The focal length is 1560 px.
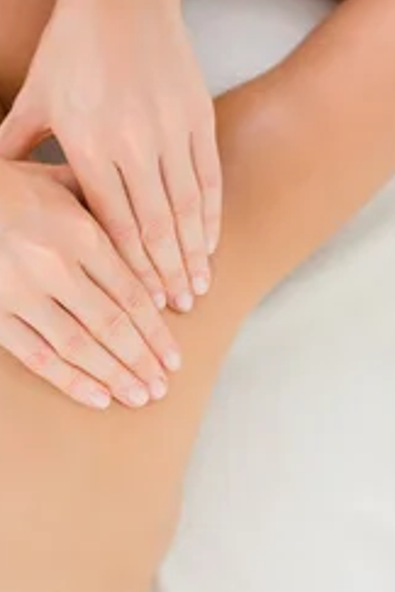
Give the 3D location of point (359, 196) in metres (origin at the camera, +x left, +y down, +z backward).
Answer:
(-0.14, -0.09, -1.38)

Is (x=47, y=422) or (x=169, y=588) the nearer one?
(x=47, y=422)

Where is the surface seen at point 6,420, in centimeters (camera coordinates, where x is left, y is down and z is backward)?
(14, 9, -115)

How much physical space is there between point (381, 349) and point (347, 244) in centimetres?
11

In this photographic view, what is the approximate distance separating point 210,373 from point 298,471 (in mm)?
198

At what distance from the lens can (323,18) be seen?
1517mm

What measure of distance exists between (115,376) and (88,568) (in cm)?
15

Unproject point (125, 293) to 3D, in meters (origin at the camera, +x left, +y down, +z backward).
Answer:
(0.05, 0.00, -1.18)

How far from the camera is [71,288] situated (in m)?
1.16

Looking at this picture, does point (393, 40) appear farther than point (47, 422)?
Yes

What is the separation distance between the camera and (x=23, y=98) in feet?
3.97

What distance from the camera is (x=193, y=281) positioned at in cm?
122

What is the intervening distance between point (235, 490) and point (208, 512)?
0.10 feet

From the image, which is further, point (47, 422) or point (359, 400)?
point (359, 400)

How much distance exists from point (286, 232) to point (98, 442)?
0.26 m

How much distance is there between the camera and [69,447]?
1.17 metres

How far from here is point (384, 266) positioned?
149 centimetres

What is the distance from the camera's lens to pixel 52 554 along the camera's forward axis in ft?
3.80

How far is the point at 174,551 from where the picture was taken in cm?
140

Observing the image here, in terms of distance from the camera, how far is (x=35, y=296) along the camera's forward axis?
45.4 inches

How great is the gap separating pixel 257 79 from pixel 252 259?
0.17m
